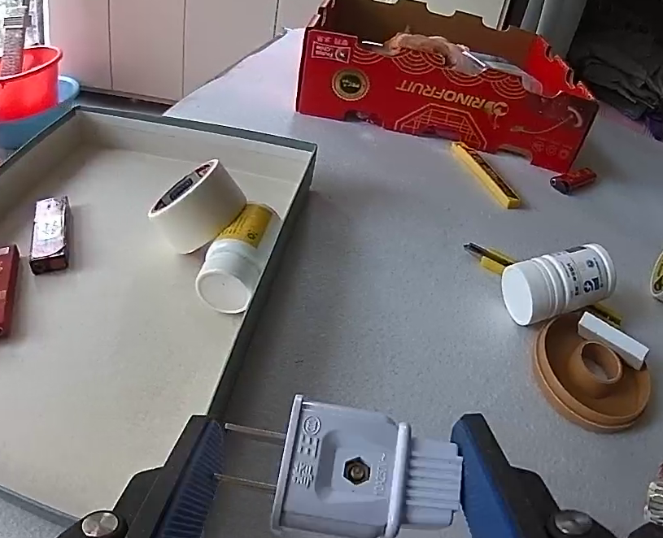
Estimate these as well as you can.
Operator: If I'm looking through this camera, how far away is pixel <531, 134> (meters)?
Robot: 0.457m
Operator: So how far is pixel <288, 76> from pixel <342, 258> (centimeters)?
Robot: 31.5cm
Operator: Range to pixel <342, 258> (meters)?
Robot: 0.323m
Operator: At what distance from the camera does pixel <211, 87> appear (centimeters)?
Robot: 49.6cm
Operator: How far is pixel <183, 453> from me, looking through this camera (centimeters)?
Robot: 9.6cm
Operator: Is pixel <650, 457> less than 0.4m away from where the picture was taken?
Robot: yes
